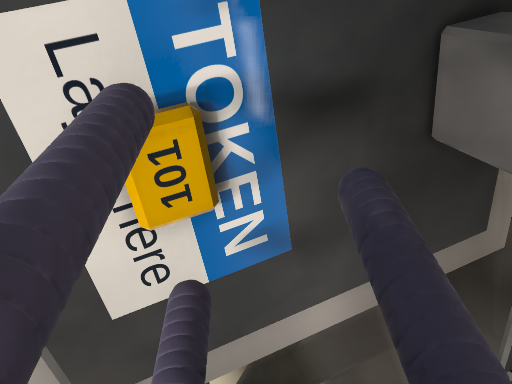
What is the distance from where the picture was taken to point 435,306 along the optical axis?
0.079 metres

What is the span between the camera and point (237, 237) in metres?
0.203

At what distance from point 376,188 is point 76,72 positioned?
11.1 centimetres

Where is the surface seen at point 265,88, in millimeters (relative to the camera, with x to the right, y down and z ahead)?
(4, -45, 172)

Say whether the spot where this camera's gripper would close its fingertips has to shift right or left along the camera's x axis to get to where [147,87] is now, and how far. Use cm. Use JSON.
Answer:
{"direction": "left", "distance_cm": 3.2}

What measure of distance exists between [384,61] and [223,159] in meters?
0.090

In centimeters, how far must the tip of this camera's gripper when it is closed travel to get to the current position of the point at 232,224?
5.9

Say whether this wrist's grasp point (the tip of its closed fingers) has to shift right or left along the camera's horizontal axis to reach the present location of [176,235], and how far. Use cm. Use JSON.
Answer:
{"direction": "left", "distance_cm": 2.8}

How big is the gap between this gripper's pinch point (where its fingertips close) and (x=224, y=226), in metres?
0.058

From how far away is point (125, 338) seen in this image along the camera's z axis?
206mm

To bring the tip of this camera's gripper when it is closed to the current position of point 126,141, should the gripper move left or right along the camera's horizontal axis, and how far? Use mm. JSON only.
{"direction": "left", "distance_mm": 20}

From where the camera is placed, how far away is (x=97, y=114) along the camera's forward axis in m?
0.090

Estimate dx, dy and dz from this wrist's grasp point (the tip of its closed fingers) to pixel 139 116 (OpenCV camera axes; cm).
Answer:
(-2.0, -2.2, -4.0)

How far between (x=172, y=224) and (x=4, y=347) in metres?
0.142

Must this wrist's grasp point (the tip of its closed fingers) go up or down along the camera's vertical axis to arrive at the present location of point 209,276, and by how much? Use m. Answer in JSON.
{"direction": "down", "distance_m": 0.042}

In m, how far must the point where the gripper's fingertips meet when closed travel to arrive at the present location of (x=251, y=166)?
0.049

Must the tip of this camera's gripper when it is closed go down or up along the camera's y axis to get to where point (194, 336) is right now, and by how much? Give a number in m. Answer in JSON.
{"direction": "down", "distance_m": 0.047}

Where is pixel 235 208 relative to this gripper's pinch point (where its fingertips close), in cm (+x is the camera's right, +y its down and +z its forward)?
(0.0, 0.6, 5.4)

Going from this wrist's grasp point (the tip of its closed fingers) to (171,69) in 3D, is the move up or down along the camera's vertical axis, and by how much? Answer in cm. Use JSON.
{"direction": "up", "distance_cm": 5.0}

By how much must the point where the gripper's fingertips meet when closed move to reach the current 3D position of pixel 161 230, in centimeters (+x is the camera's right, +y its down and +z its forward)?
(-3.5, 1.6, 4.4)
